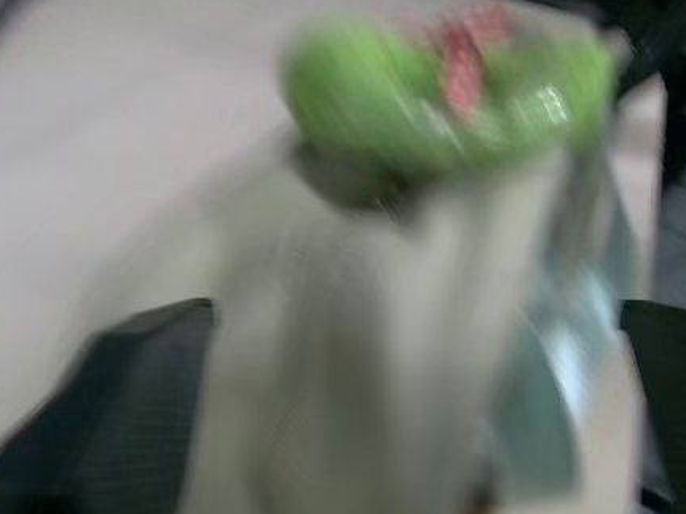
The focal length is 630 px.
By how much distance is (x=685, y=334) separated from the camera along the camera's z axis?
0.08 meters

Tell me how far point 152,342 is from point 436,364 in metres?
0.05

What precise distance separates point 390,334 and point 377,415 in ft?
0.05

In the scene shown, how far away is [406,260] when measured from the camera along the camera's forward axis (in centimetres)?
12.4

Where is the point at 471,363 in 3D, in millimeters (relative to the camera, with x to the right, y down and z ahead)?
(23, 19, 112)

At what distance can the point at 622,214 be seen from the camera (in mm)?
170

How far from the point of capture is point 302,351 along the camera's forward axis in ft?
0.40

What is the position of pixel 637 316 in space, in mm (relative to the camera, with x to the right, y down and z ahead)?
(48, 10, 101)

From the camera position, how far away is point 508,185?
13.4 centimetres

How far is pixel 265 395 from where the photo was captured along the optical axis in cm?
12.1

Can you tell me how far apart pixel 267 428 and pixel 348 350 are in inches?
0.90

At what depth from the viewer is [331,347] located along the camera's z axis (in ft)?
0.39

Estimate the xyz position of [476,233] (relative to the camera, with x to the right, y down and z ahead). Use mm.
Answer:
(27, -5, 128)

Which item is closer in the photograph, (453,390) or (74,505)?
(74,505)

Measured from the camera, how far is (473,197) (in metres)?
0.14

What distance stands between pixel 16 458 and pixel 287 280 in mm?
78

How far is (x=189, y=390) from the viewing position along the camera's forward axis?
90 mm

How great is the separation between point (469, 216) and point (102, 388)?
0.08m
